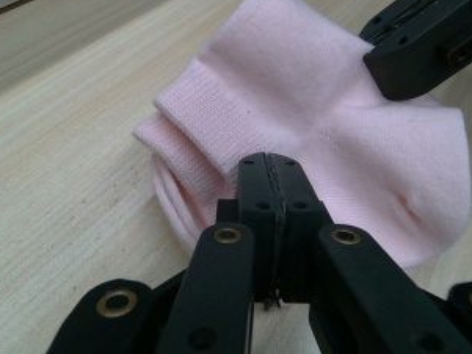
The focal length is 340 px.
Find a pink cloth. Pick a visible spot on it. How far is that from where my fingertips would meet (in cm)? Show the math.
Where the fingertips would meet: at (265, 188), depth ≈ 11.4 cm
Pink cloth: at (275, 93), depth ≈ 10.0 cm
Forward = object depth - fingertip depth = 10.0 - 11.4 = -1.4 cm
Right of the fingertips ≈ 0.2 cm
Down from the fingertips ≈ -2.9 cm
Straight-line distance = sqrt(forward^2 + right^2 + down^2) = sqrt((-1.4)^2 + 0.2^2 + (-2.9)^2) = 3.2 cm
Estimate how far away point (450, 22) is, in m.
0.10
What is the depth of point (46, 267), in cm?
10.4
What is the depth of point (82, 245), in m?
0.11
